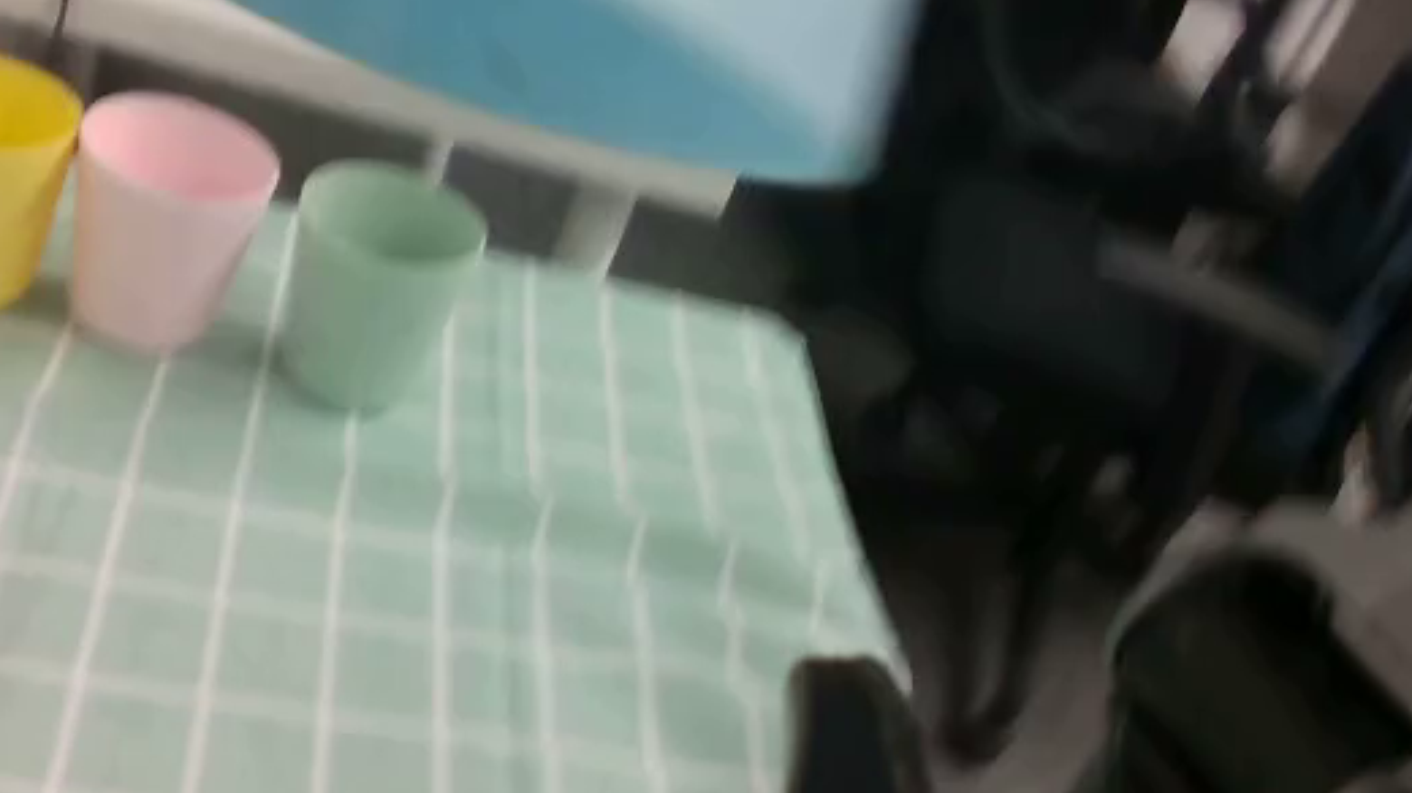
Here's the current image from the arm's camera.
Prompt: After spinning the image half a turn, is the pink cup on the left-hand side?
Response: no

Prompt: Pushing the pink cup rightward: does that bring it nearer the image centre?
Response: yes

